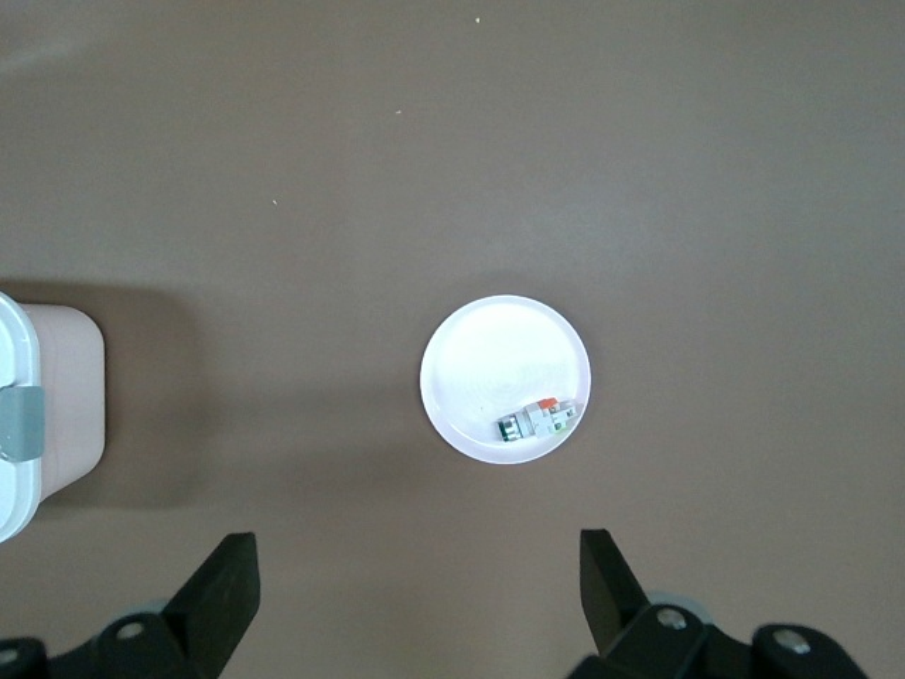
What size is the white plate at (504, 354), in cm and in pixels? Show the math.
True size ≈ 18.5 cm
Edges: (420, 379), (590, 379)
Apparent size = 590 - 420 = 170 px
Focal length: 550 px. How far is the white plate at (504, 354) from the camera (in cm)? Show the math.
Depth = focal length · true size / apparent size = 550 · 18.5 / 170 = 59.9 cm
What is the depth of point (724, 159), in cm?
58.6
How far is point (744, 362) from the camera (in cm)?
60.2
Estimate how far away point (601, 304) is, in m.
0.602
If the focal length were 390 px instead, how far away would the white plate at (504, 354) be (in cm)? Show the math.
Depth = focal length · true size / apparent size = 390 · 18.5 / 170 = 42.4 cm
